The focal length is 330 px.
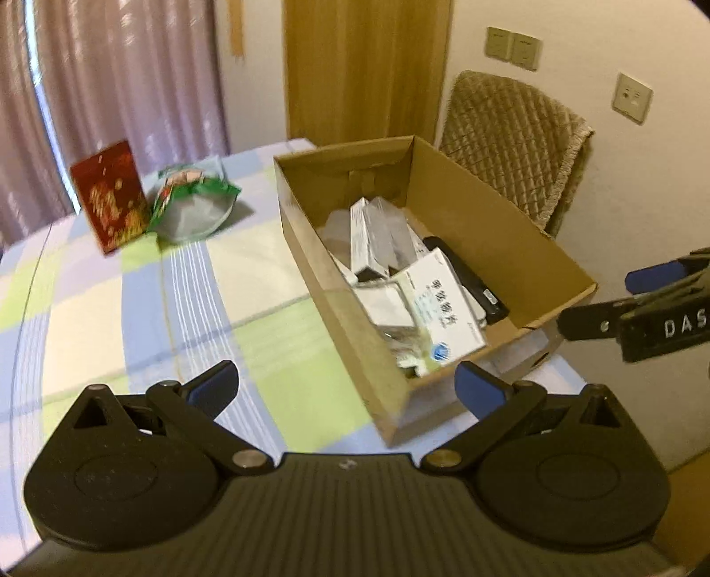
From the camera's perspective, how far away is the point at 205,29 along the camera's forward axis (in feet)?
3.055

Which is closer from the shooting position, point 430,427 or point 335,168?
point 430,427

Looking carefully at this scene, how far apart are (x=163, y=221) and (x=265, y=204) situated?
0.553 feet

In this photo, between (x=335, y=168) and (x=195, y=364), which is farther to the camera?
(x=335, y=168)

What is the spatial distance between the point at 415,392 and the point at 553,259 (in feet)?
0.660

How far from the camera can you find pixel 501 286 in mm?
357

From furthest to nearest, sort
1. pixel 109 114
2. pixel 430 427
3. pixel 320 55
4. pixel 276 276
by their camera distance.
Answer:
pixel 109 114 > pixel 320 55 > pixel 276 276 > pixel 430 427

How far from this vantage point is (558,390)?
28.6 centimetres

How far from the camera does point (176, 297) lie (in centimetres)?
37.3

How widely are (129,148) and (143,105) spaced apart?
3.358 ft

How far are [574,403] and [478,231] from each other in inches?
12.65

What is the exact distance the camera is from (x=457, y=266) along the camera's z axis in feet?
1.302

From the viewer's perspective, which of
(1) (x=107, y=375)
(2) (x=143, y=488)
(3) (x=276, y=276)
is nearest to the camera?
(2) (x=143, y=488)

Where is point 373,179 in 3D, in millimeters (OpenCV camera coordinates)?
(37, -145, 445)

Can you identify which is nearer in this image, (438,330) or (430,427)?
(430,427)

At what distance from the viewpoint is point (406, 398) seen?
0.177 metres

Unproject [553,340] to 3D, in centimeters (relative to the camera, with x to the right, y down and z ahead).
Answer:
(18.6, 5.1, 25.4)

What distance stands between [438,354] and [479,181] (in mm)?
198

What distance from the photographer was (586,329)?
146 millimetres

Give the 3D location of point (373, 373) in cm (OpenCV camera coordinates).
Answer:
(1.8, 6.3, 22.5)

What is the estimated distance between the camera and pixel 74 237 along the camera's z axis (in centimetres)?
45.7

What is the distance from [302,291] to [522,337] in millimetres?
256

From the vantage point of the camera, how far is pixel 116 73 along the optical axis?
0.879m
